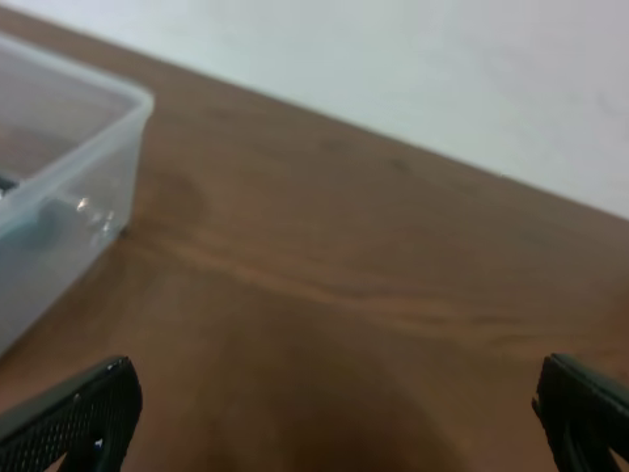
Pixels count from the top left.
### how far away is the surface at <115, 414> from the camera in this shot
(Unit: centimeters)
8.8 centimeters.

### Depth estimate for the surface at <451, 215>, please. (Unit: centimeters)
46.1 centimeters.

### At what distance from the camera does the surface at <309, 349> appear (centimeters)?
27.7 centimeters.

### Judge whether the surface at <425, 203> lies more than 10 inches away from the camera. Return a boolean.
True

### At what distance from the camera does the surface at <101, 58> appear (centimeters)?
50.6 centimeters.

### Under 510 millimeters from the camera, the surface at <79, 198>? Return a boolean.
True

